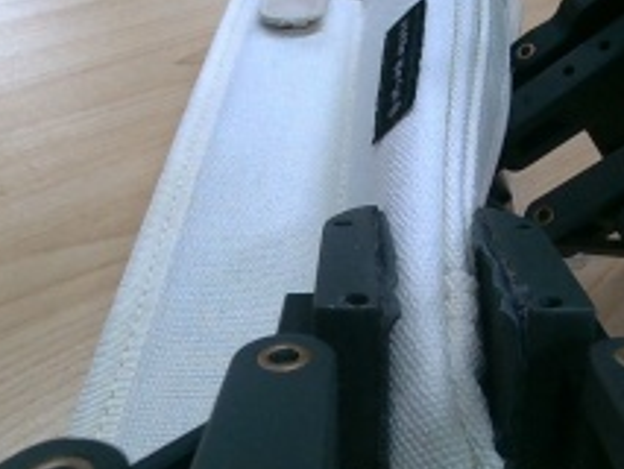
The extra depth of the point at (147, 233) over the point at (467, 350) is 10.7 cm.
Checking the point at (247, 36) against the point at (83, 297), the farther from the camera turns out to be the point at (247, 36).
